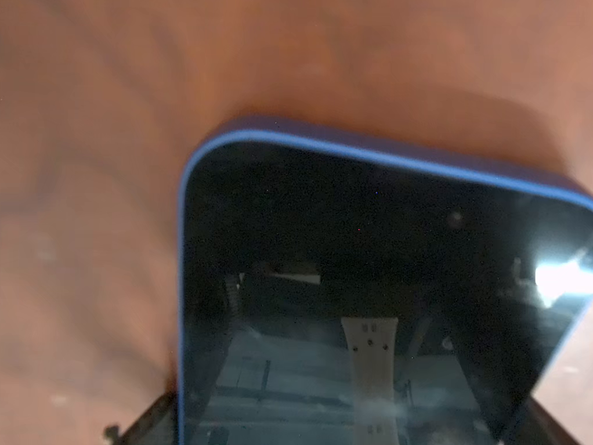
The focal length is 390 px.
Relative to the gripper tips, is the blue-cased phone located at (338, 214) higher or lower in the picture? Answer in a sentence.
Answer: In the picture, the blue-cased phone located at (338, 214) appears higher than the gripper tips.
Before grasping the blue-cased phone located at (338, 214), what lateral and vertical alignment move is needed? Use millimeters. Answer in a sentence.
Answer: Shift 1 millimetre left and 55 millimetres up.
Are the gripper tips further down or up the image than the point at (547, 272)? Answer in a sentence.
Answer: The gripper tips are further down in the image.
